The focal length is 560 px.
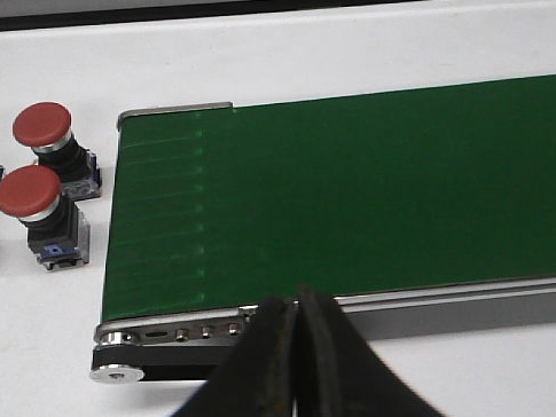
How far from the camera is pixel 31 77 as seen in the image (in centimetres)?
51.4

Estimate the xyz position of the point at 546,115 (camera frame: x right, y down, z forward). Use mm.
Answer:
(177, -62, 372)

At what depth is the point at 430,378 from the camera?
351 millimetres

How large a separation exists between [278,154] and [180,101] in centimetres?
16.0

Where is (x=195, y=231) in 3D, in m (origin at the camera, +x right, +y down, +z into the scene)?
(-0.049, 0.014, 0.337)

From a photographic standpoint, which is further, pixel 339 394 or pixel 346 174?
pixel 346 174

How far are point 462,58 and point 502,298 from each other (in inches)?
10.30

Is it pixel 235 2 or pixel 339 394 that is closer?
pixel 339 394

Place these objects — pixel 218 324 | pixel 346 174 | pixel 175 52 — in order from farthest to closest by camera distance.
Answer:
pixel 175 52 → pixel 346 174 → pixel 218 324

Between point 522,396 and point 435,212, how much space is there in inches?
4.90

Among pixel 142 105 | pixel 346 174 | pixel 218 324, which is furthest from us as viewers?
pixel 142 105

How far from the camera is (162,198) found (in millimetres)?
351

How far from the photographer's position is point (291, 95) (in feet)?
1.606

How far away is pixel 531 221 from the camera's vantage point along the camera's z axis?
1.075 feet

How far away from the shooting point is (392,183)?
34.8 centimetres

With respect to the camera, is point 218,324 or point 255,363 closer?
point 255,363

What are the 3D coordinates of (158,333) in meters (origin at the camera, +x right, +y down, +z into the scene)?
(-0.065, 0.068, 0.311)

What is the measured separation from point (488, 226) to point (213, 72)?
0.287 m

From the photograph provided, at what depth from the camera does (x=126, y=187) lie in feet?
1.172

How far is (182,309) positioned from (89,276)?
123 millimetres

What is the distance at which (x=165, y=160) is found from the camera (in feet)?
1.205

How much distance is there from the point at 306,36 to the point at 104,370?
1.176ft

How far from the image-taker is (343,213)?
0.339 meters
